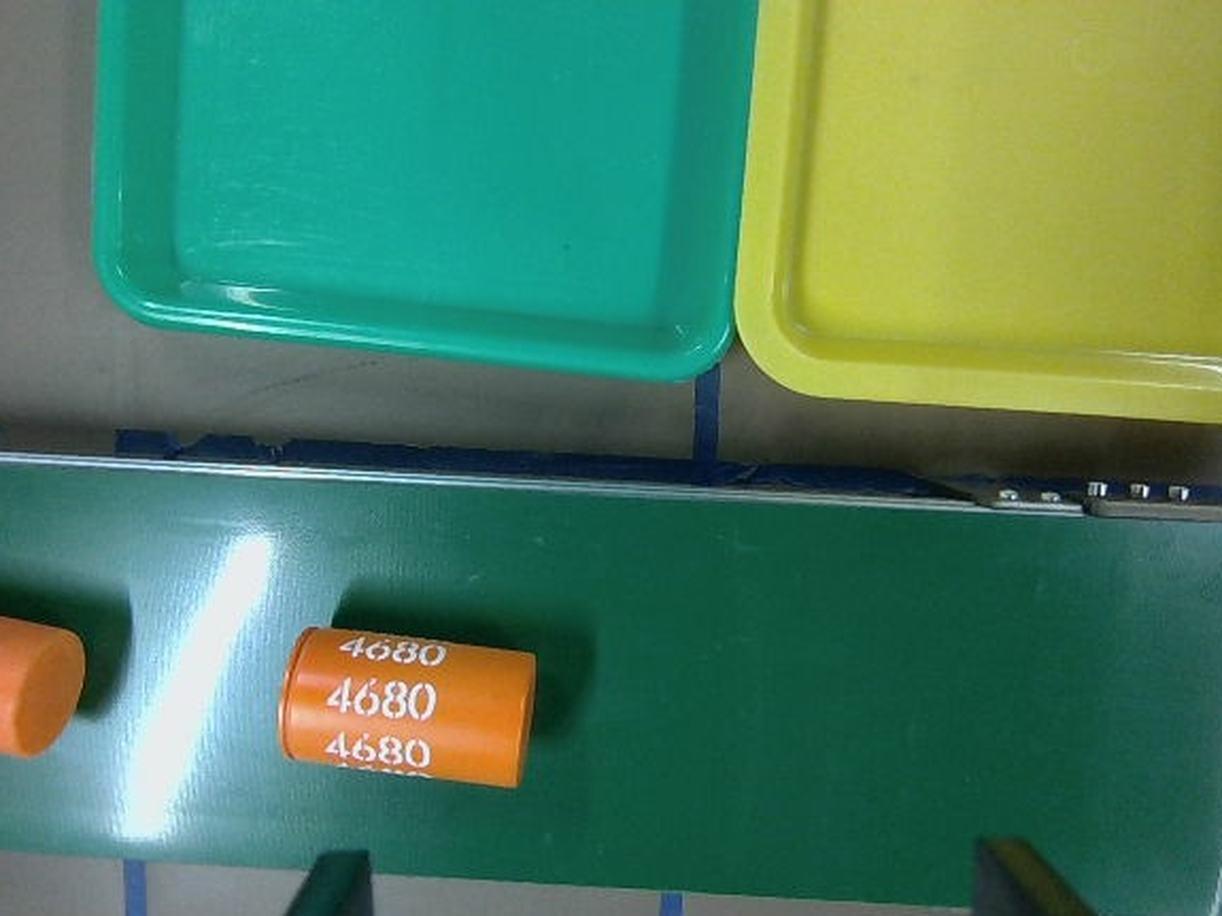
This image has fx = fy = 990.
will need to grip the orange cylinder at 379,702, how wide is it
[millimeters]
44
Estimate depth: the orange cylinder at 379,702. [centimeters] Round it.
32
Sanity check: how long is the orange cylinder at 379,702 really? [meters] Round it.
0.08
